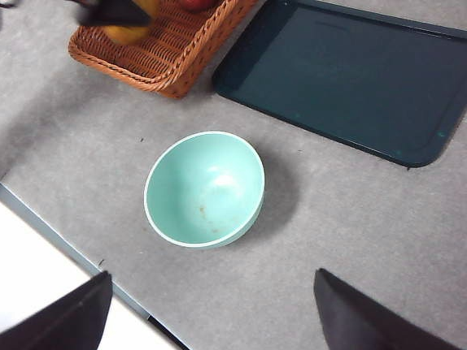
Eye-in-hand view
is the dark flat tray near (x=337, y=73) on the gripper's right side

Yes

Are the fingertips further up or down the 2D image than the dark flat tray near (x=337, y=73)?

Down.

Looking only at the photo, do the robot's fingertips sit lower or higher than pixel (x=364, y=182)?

Lower.

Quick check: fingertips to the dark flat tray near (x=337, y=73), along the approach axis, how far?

32.4 cm forward.

